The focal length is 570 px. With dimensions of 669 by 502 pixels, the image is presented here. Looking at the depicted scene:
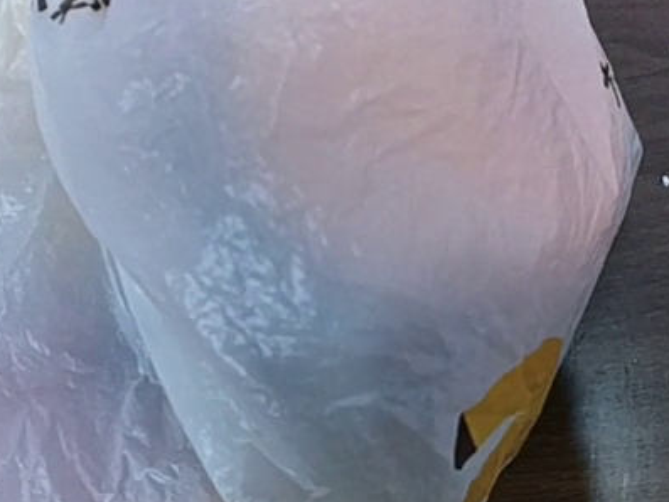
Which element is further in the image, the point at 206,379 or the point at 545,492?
the point at 545,492

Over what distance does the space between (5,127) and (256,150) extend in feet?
0.222

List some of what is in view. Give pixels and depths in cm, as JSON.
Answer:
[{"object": "bag", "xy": [272, 248], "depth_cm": 7.4}]

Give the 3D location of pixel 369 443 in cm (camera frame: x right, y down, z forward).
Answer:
(0.5, 2.7, 7.8)

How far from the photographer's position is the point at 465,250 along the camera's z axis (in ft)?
0.247

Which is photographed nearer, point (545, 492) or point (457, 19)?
point (457, 19)

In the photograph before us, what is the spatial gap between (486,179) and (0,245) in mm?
97

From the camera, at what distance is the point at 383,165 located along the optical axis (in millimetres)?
74

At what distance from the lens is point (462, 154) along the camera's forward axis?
0.248ft

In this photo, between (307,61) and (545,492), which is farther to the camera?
(545,492)

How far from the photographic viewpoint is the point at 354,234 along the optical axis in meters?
0.073

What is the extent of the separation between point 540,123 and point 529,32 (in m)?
0.016

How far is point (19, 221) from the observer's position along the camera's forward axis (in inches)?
4.21

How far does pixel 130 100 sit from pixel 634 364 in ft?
0.482

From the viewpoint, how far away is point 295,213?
0.241 feet

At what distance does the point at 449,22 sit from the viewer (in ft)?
0.248

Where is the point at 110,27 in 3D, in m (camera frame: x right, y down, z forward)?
(-0.034, -0.034, 0.078)

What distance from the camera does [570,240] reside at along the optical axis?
0.270ft
